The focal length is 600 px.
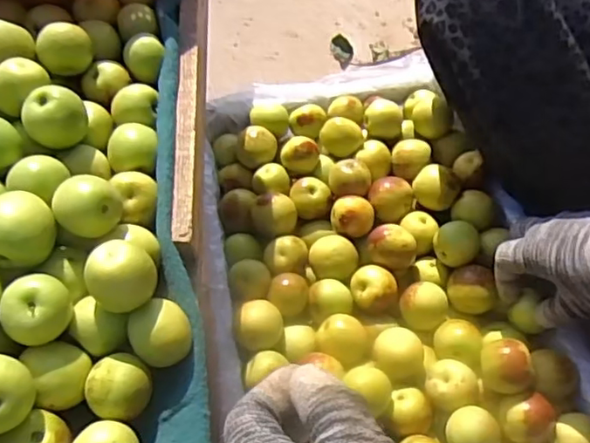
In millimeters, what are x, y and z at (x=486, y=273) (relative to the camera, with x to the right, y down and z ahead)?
(155, 42, 484)

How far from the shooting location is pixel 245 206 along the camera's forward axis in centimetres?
53.6

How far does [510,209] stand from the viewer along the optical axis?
1.750 ft

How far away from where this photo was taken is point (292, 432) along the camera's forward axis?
25.9 cm

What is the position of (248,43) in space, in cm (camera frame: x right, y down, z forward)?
(-7.8, -29.7, 99.5)

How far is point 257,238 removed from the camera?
541mm

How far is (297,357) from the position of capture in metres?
0.469

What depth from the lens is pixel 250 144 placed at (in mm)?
562

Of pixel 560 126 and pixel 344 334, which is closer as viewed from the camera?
pixel 560 126

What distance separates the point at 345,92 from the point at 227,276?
0.233 metres

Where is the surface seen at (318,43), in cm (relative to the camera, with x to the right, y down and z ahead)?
(3.9, -29.8, 100.0)

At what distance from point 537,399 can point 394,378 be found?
0.340 ft

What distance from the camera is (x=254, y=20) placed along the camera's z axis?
1.025 metres

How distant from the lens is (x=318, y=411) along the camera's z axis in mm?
222

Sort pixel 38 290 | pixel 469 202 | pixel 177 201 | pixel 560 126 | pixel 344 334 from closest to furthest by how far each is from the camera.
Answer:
pixel 38 290 < pixel 177 201 < pixel 560 126 < pixel 344 334 < pixel 469 202

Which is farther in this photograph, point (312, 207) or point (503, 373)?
point (312, 207)

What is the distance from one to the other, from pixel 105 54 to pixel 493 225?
0.346 meters

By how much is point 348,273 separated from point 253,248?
0.087 meters

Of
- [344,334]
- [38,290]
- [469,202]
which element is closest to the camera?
[38,290]

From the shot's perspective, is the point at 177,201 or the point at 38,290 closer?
the point at 38,290

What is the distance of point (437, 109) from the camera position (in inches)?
22.27

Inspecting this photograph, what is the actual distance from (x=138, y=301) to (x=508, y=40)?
0.303 metres

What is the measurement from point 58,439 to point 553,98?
372mm
